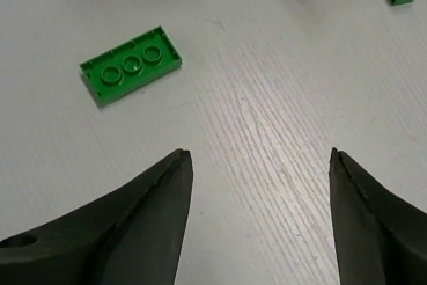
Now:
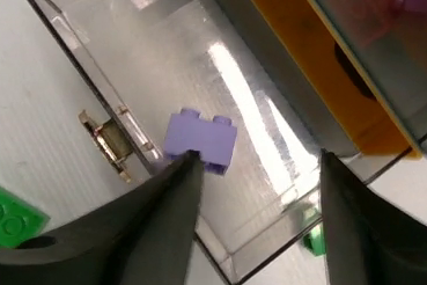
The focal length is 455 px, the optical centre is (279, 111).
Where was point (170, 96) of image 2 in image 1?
out of view
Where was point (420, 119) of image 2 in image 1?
out of view
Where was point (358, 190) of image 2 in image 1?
on the gripper
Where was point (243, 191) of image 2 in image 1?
out of view
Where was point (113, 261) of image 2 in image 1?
on the gripper
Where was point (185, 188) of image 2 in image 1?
on the gripper
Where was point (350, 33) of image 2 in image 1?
out of view
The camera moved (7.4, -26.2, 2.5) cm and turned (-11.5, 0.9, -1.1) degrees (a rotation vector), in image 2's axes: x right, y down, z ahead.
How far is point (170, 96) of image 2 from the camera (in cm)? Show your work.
Same point in image 1: out of view, so can't triangulate
Depth by eye ~ 32.8 cm
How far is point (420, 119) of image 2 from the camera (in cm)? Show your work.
Same point in image 1: out of view, so can't triangulate
Depth by eye ~ 17.1 cm
